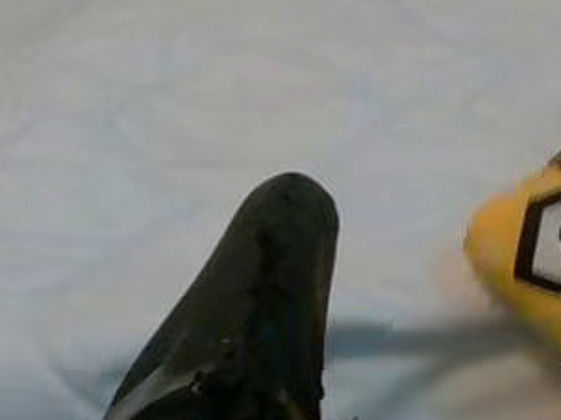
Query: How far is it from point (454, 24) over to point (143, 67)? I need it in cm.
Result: It comes to 18.5 centimeters.
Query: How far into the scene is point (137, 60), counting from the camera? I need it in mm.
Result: Roughly 463 millimeters from the viewpoint.
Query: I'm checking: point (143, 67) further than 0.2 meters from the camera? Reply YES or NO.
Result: YES.
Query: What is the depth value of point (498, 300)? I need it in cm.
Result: 27.5 centimeters.
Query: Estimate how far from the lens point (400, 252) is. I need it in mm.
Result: Close to 306 millimeters.
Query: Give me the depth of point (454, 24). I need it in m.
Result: That's 0.424 meters.
